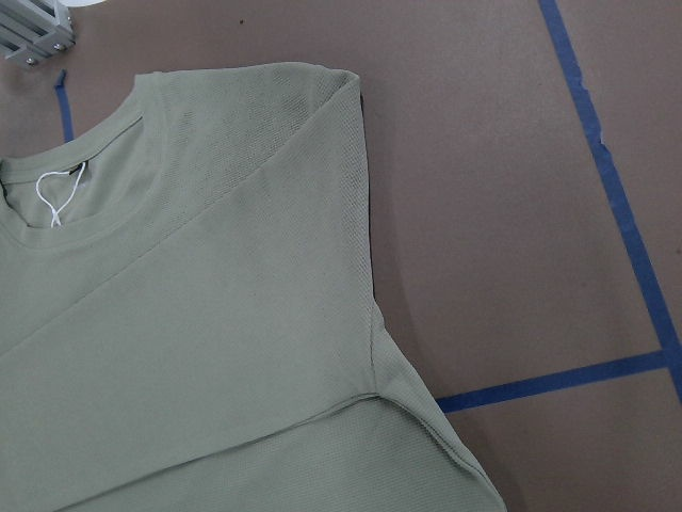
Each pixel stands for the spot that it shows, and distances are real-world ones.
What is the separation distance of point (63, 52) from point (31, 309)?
9.25 inches

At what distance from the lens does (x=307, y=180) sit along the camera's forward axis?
359 millimetres

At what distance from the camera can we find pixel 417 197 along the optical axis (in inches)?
13.33

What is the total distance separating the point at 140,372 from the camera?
0.386 metres

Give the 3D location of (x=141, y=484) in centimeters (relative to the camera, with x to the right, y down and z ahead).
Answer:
(-15.3, 17.5, 37.3)

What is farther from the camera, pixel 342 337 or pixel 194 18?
pixel 194 18

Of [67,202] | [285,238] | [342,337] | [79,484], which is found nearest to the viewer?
[342,337]

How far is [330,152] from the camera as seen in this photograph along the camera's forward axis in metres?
0.351

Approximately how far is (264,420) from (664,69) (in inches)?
13.59

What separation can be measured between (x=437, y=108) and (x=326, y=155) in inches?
3.29

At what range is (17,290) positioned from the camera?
436mm

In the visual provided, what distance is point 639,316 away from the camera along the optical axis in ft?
0.953

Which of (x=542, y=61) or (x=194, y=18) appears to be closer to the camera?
(x=542, y=61)

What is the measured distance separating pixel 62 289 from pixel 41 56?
0.215 metres

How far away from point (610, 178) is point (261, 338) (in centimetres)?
25.4

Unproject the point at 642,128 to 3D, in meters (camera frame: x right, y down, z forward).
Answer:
(0.184, -0.077, 0.302)

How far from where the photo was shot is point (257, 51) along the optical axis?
391mm

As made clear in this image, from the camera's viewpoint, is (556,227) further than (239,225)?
No

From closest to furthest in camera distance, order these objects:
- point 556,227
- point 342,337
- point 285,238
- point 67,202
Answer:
point 556,227, point 342,337, point 285,238, point 67,202

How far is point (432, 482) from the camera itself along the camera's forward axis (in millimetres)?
312

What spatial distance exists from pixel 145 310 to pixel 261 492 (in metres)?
0.164

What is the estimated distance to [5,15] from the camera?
396mm

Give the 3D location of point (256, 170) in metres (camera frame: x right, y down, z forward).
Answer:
(-0.066, -0.064, 0.376)
